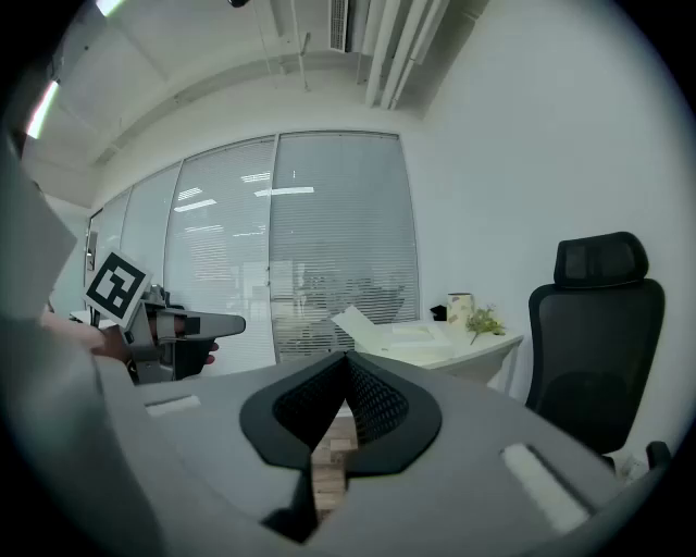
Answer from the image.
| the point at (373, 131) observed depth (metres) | 1.192 |
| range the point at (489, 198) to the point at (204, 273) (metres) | 2.025 |
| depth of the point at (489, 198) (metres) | 0.737 |
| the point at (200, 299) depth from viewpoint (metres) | 1.025 |
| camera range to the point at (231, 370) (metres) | 1.019 |
